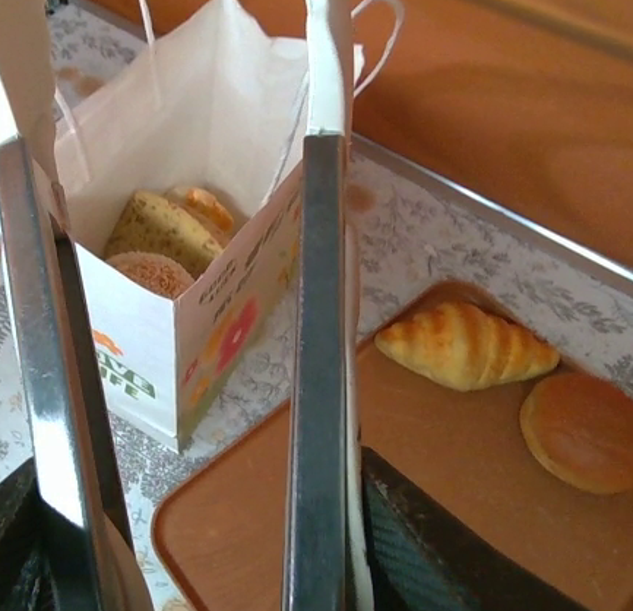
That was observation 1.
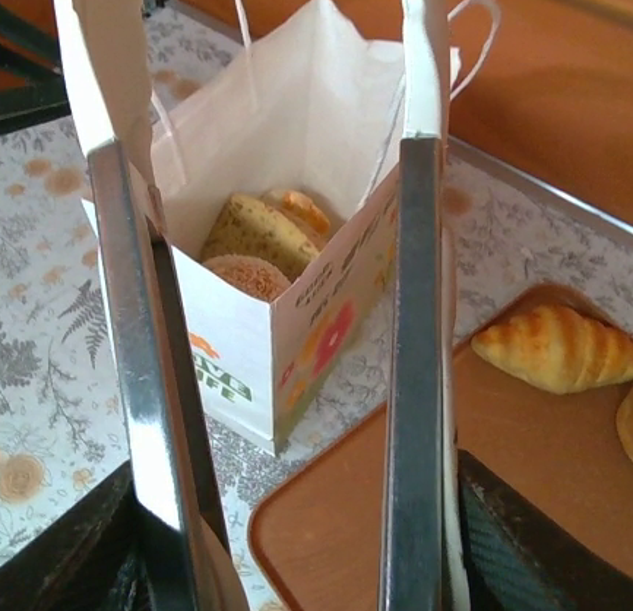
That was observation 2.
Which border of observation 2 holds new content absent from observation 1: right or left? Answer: left
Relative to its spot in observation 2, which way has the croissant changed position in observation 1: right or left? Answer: left
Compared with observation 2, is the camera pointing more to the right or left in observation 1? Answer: right
